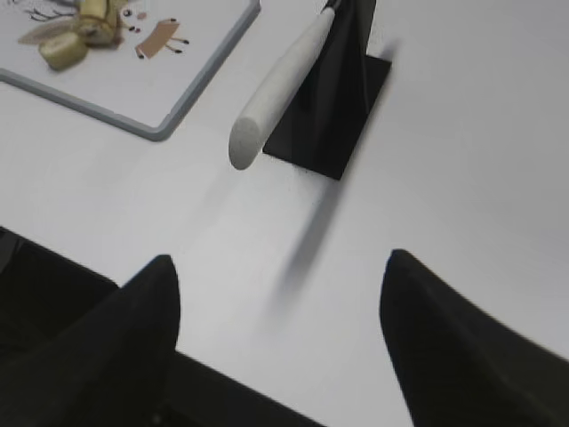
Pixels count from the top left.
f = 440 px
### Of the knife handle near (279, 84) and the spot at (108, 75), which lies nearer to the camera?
the knife handle near (279, 84)

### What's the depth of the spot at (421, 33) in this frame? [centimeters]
approximately 48.3 centimeters

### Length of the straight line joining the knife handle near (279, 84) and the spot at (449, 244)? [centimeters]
approximately 20.7 centimeters

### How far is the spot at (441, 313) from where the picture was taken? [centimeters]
approximately 8.6 centimeters

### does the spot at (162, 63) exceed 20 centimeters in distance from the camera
yes

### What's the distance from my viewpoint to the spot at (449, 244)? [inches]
approximately 14.4 inches

